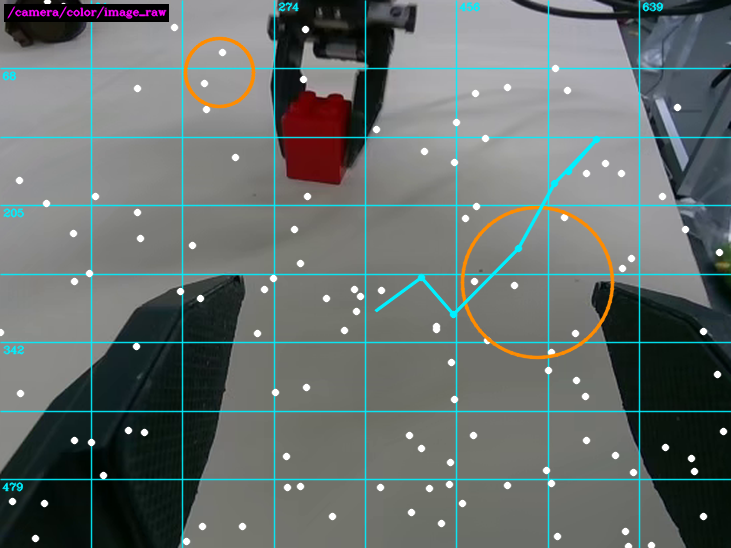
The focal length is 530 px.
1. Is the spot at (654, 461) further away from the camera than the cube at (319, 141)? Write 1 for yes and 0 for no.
0
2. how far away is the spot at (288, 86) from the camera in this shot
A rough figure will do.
29 cm.
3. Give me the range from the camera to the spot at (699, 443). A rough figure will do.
7 cm.
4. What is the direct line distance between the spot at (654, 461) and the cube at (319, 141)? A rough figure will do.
24 cm.
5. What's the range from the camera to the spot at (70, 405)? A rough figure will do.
6 cm.
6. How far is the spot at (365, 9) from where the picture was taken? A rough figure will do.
27 cm.
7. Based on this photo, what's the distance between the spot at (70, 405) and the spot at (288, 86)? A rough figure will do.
26 cm.
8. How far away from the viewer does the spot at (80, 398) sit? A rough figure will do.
6 cm.
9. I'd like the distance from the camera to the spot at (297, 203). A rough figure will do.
28 cm.
